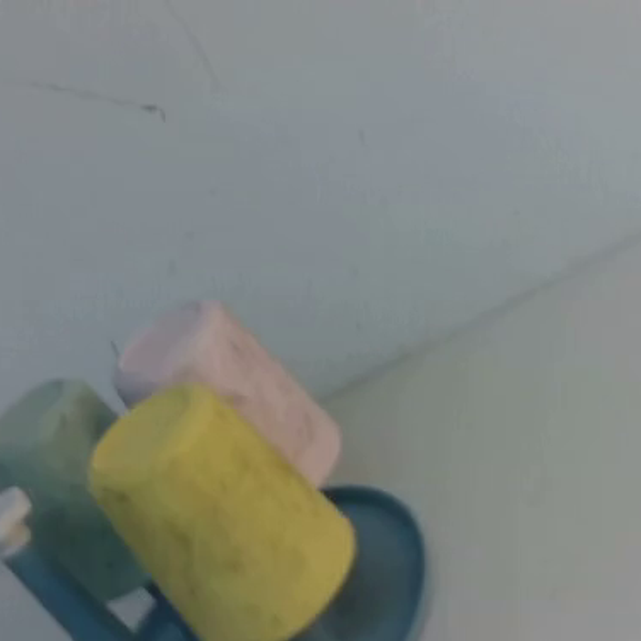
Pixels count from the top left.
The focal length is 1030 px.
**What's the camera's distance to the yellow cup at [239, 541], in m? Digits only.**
0.36

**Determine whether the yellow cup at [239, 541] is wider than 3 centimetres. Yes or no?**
yes

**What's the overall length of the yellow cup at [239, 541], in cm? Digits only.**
10

